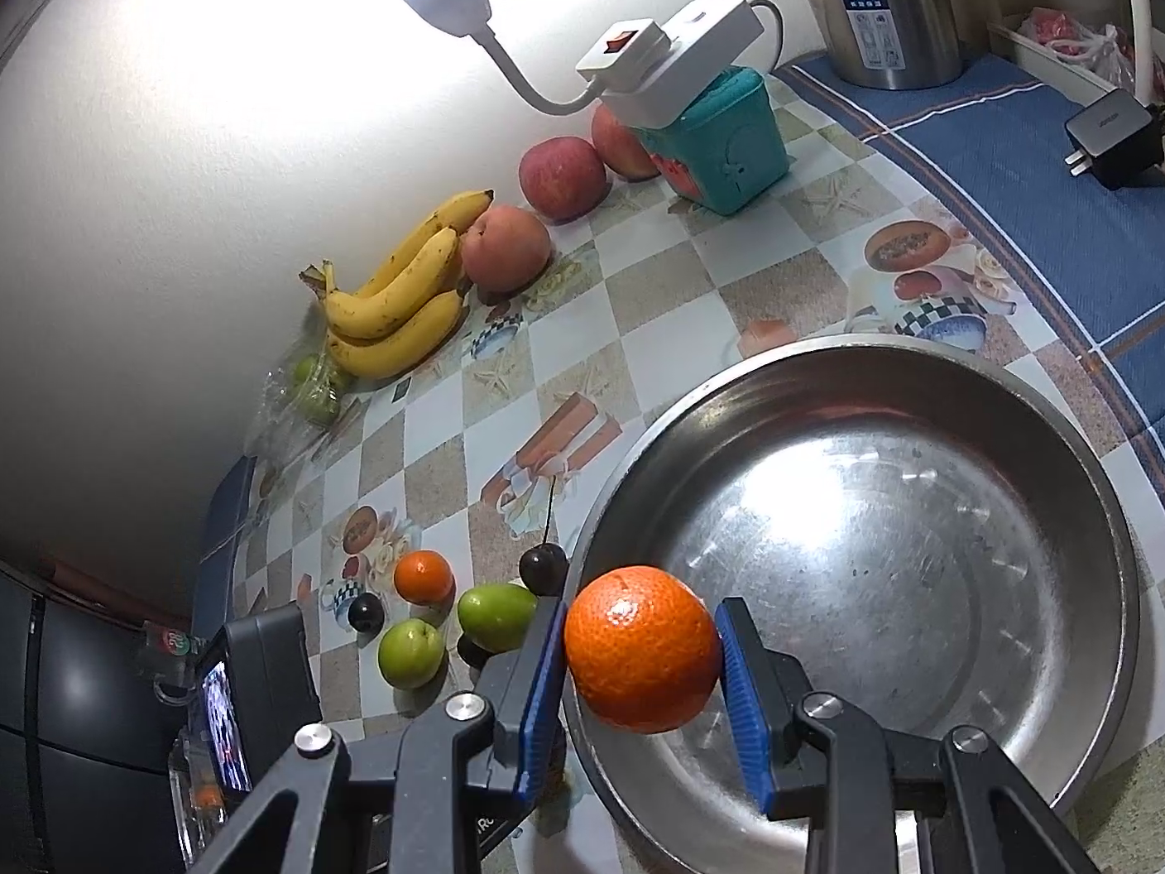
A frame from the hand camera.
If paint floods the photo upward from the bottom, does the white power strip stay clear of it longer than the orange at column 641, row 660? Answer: Yes
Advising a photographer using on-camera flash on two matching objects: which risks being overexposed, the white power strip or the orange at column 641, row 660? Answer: The orange
